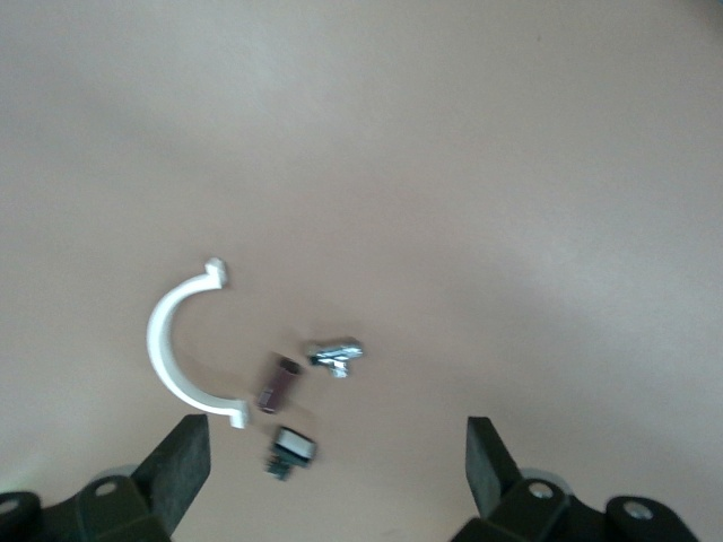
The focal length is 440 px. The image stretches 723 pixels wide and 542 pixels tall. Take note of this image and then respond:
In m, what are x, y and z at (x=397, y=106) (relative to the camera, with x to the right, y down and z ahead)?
(0.033, -0.174, 0.449)

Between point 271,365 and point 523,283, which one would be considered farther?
point 271,365

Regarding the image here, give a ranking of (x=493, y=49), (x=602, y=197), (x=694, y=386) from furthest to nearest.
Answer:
(x=694, y=386)
(x=602, y=197)
(x=493, y=49)

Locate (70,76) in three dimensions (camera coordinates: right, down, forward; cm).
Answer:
(-30.7, -20.9, 45.3)

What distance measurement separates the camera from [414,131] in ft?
1.49

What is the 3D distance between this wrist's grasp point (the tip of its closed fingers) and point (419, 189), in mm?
347

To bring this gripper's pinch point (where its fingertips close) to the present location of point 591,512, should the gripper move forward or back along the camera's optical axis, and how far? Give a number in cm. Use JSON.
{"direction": "back", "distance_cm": 5.8}

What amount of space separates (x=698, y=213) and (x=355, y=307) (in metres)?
0.38

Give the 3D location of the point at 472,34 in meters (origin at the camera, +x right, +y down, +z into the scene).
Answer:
(0.107, -0.239, 0.430)

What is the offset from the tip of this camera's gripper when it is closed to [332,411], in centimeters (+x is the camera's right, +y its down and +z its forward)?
(-2.9, 10.3, 36.7)

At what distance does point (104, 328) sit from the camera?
517mm

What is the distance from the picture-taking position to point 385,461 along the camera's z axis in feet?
1.78

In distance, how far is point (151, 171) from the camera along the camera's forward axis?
1.551 ft

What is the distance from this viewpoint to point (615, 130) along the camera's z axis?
446mm

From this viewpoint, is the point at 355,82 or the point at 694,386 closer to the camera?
the point at 355,82

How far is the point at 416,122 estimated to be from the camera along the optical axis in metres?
0.45

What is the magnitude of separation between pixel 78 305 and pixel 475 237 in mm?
465

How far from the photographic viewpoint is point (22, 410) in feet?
1.79

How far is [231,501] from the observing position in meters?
0.57

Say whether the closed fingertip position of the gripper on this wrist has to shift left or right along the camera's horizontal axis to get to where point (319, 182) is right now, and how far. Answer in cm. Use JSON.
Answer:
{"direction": "left", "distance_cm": 3.9}

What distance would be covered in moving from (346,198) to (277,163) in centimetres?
8.2

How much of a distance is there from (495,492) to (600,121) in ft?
1.45

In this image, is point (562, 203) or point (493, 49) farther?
point (562, 203)

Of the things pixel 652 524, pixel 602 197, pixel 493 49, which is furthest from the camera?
pixel 602 197

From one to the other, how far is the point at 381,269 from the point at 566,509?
1.298 feet

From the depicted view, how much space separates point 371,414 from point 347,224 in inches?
9.16

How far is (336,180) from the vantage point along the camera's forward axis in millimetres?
468
